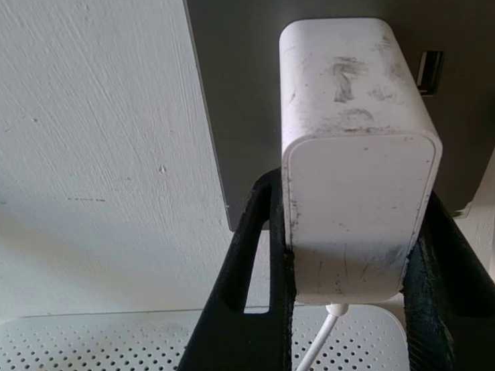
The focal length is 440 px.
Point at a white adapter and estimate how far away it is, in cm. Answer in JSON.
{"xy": [362, 143], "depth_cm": 8.3}
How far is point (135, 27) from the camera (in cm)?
11.7
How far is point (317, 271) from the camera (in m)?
0.111
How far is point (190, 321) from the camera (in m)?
0.221
